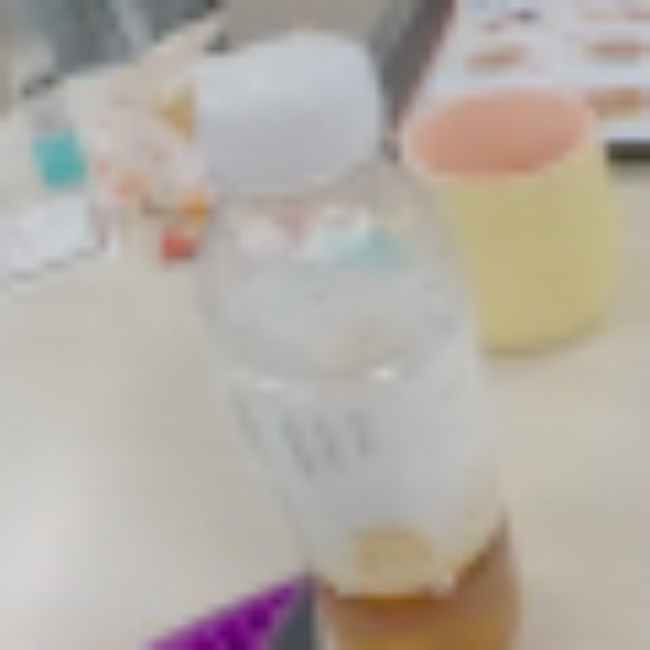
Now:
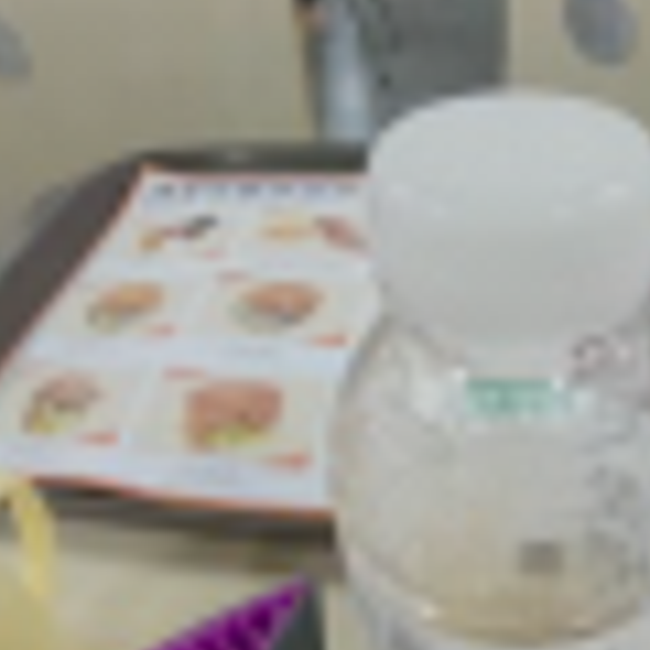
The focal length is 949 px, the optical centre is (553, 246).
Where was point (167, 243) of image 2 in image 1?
[505, 26]
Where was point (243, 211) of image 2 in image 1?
[555, 5]
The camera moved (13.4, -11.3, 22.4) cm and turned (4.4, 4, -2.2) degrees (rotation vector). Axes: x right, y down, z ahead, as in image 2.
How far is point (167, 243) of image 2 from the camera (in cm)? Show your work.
In image 1: (505, 26)
Lens distortion: too large to triangulate
Depth ≈ 49.8 cm
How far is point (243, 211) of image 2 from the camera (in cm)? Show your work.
In image 1: (555, 5)
Lens distortion: too large to triangulate
Depth ≈ 52.8 cm
